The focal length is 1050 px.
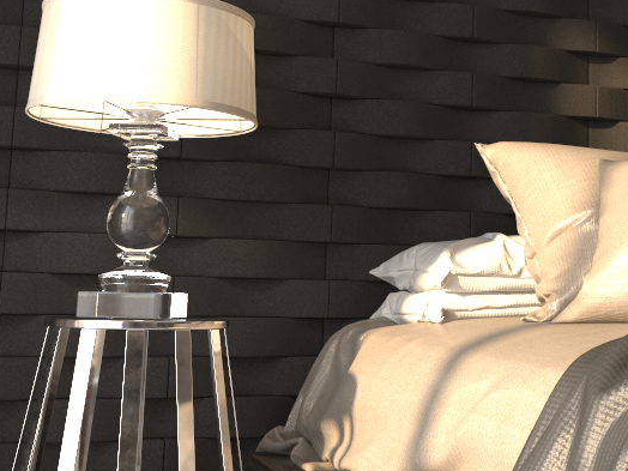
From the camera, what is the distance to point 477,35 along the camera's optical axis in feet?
9.70

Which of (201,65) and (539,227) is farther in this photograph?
(539,227)

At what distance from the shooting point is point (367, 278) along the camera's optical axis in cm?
286

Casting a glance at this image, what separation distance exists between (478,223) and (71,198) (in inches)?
42.5

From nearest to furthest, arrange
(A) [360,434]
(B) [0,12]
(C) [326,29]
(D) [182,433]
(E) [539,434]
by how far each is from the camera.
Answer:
1. (E) [539,434]
2. (D) [182,433]
3. (A) [360,434]
4. (B) [0,12]
5. (C) [326,29]

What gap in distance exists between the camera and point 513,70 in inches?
118

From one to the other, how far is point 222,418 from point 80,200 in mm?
827

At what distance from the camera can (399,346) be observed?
2287mm

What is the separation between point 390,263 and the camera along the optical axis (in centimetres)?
277

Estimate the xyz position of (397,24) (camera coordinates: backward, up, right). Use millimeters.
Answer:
(-2935, 594, 233)

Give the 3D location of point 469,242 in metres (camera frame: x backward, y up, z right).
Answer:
(-2.55, -0.02, 0.38)

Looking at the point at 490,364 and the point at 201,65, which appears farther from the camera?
the point at 201,65

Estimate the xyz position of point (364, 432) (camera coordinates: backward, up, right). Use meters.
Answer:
(-2.26, -0.41, 0.11)

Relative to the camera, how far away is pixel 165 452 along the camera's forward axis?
270 cm

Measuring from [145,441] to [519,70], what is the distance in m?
1.42

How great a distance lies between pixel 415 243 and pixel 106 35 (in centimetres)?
117

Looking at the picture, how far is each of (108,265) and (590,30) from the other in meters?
1.53

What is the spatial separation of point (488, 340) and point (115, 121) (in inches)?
39.7

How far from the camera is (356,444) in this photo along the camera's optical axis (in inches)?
90.2

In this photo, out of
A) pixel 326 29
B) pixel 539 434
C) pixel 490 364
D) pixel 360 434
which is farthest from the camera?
pixel 326 29

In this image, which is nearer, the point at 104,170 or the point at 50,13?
the point at 50,13

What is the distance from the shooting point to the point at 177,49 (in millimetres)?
2053

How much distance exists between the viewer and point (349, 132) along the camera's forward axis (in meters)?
2.89
